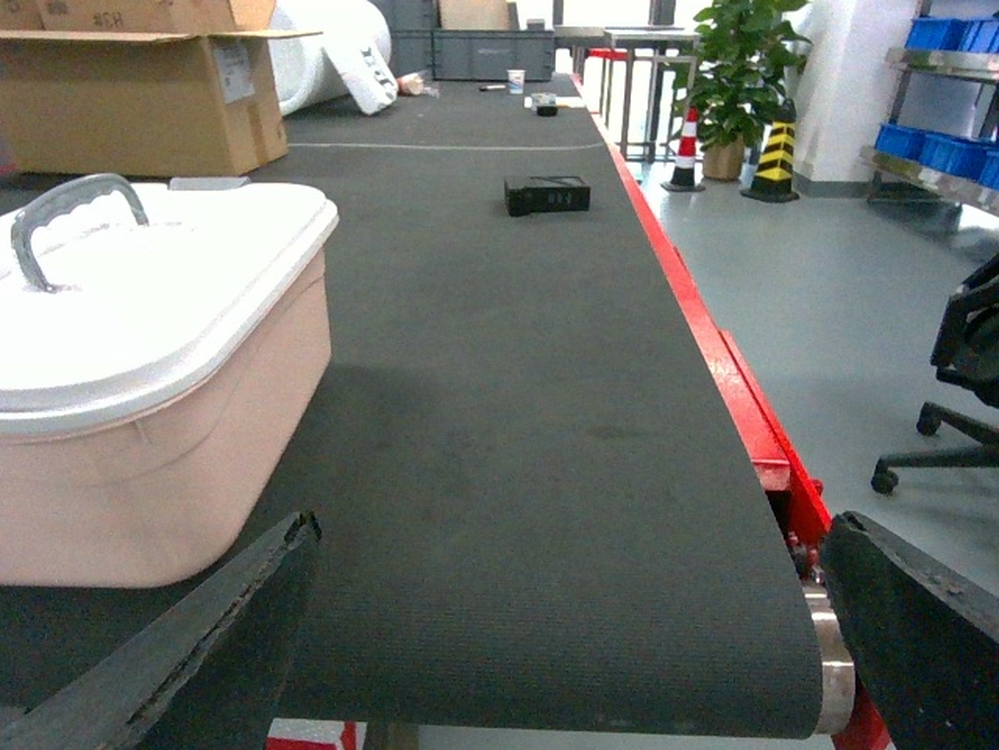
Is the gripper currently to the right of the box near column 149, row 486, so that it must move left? yes
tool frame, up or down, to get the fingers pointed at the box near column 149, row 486 down
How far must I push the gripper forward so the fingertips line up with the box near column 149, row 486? 16.0 centimeters
